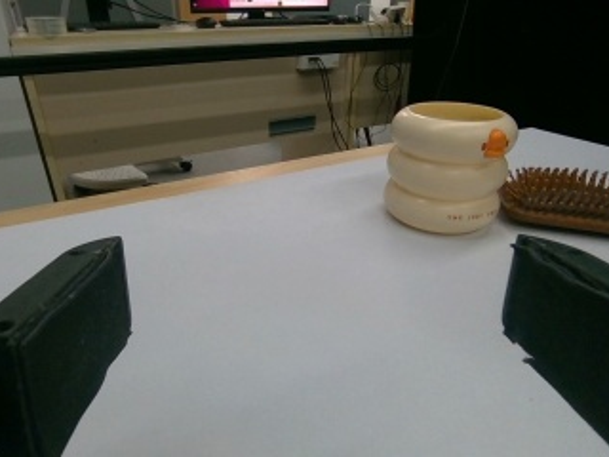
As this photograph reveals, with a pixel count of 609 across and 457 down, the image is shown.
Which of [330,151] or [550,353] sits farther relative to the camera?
[330,151]

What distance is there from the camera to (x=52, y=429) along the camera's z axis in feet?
0.20

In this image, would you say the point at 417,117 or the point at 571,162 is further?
the point at 571,162

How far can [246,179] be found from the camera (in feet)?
1.74

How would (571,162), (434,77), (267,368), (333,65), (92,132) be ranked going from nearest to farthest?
(267,368) < (571,162) < (92,132) < (434,77) < (333,65)

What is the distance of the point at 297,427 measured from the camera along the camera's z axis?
0.653ft

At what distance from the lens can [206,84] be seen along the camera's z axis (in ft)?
4.67

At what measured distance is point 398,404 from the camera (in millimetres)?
214

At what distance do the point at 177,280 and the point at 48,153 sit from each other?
4.030 feet

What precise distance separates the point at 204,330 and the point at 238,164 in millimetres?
1937

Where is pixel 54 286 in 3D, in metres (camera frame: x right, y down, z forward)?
(-0.043, 0.010, 0.067)

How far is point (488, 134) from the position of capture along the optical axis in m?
0.33

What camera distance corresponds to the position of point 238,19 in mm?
1628

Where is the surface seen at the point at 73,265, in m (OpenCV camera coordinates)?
(-0.044, 0.007, 0.074)

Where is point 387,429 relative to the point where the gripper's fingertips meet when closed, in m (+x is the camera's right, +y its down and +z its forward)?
(0.039, 0.089, 0.087)

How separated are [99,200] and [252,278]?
0.26 metres

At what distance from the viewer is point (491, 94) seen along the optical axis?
1.58m

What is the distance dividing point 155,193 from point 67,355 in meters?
0.45

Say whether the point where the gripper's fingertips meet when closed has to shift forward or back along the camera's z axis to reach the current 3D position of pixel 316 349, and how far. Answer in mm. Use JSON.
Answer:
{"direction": "forward", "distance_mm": 132}

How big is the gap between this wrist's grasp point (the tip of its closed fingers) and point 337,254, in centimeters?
23.2

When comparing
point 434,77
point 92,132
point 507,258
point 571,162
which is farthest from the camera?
point 434,77

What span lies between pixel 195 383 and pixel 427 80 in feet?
5.01

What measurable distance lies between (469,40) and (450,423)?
59.99 inches

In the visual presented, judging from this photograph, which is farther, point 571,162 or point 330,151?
point 330,151

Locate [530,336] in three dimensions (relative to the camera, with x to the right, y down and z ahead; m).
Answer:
(0.047, 0.022, 0.090)

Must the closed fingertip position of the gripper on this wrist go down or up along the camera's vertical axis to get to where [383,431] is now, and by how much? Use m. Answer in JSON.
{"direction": "down", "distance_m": 0.089}

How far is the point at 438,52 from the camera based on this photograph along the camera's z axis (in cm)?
147.0
